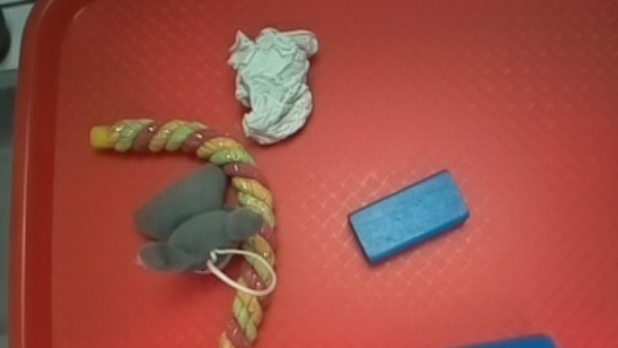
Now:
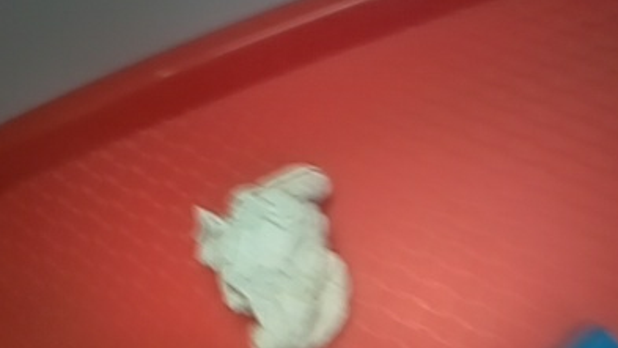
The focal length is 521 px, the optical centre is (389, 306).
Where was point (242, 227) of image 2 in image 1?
[259, 48]
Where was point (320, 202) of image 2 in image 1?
[309, 55]
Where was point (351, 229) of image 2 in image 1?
[322, 77]
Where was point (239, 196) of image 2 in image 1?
[264, 31]
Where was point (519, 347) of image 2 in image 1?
[400, 174]
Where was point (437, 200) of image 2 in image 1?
[379, 77]
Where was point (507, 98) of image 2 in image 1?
[440, 31]
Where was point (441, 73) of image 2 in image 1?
[405, 4]
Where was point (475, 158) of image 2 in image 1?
[409, 59]
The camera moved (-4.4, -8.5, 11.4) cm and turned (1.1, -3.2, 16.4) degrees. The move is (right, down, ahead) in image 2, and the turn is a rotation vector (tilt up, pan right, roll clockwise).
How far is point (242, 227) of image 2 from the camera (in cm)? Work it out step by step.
Same point in image 1: (259, 48)
Lens distortion: small
Without the rotation = (259, 48) rotated by (-1.1, 3.2, -16.4) degrees = (226, 106)
Shift in y = 106 - 227 = -121 px
Pixels from centre = 106 - 306 = -200 px
Depth = (focal length · move down - pixels from centre · move ahead) / shift = (521 · (-8.5) - (-200) · 11.4) / (-121) = (-4428.5 - (-2280)) / (-121) = -2148.5 / (-121) = 17.8 cm
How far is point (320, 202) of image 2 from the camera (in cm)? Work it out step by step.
Same point in image 1: (309, 55)
Lens distortion: small
Without the rotation = (309, 55) rotated by (-1.1, 3.2, -16.4) degrees = (274, 98)
Shift in y = 98 - 202 = -104 px
Pixels from centre = 98 - 306 = -208 px
Depth = (focal length · move down - pixels from centre · move ahead) / shift = (521 · (-8.5) - (-208) · 11.4) / (-104) = (-4428.5 - (-2371.2)) / (-104) = -2057.3 / (-104) = 19.8 cm
